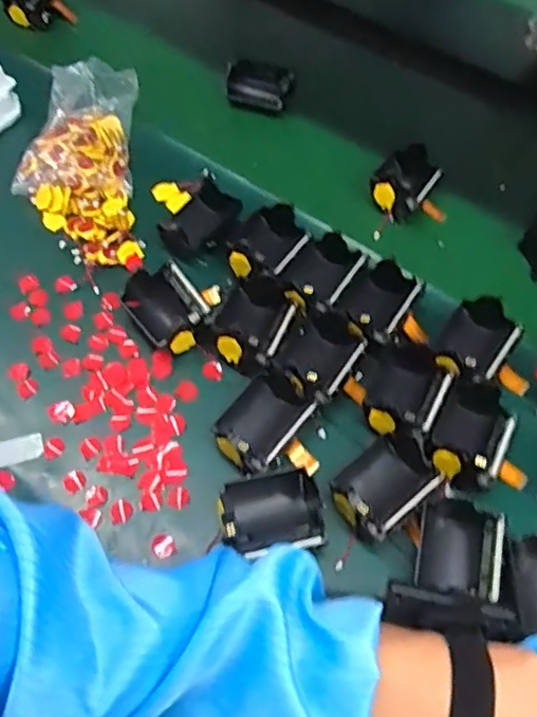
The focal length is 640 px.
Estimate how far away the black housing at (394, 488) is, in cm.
44.9
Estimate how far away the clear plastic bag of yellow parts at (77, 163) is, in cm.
60.9
